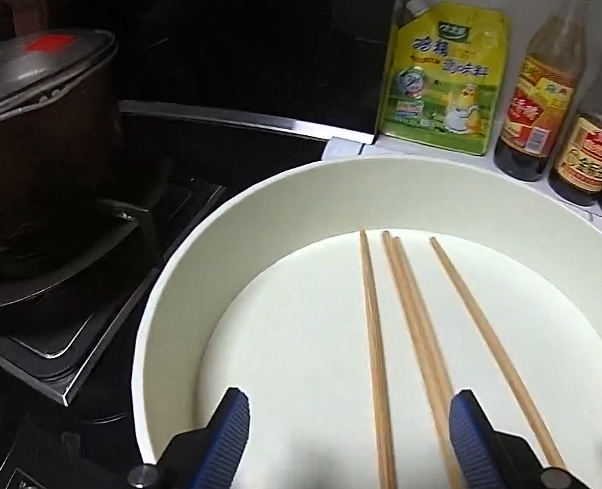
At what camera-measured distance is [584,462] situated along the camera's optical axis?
0.544ft

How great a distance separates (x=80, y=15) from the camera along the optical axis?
0.462 metres

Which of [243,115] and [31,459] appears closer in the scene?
[31,459]

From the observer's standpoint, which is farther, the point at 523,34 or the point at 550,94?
the point at 523,34

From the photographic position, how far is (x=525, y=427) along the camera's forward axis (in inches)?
7.28

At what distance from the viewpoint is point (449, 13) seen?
1.311 feet

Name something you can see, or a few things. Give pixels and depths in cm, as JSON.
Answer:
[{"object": "round cream tray", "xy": [175, 278], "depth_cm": 18.8}]

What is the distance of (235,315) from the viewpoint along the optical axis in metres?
0.237

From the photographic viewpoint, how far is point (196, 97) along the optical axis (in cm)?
49.7

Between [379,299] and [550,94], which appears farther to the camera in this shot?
[550,94]

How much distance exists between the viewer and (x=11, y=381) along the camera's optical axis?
0.223 m

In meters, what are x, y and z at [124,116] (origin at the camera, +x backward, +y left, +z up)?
(-0.516, 0.244, 0.179)

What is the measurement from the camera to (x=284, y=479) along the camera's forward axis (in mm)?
167

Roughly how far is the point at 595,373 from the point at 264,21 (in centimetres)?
44.7

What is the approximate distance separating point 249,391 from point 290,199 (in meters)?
0.117

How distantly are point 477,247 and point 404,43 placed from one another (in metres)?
0.270

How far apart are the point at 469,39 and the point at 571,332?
34.3 centimetres

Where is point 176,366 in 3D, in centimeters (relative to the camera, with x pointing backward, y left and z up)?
(-18.4, 6.0, -5.6)
